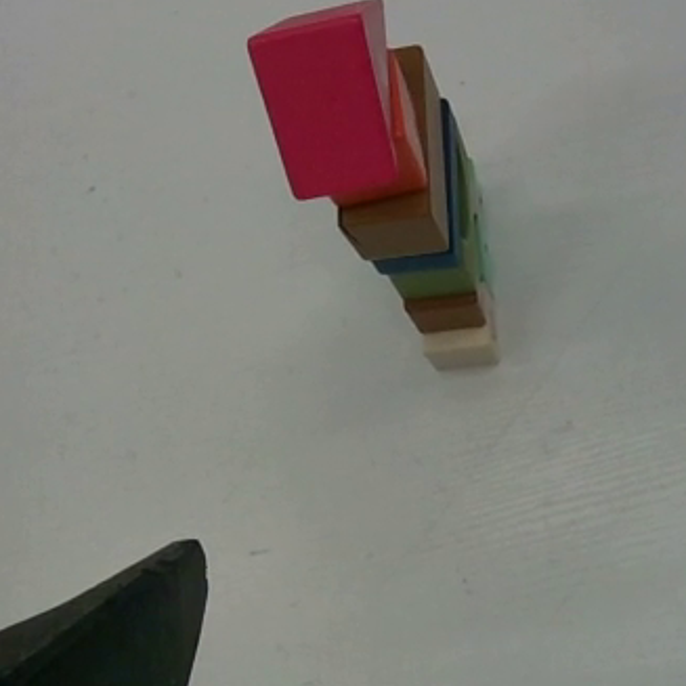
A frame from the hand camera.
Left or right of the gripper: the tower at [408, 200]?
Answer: Left for the tower at [408, 200].
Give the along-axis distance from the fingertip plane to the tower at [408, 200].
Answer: Around 134 mm forward.
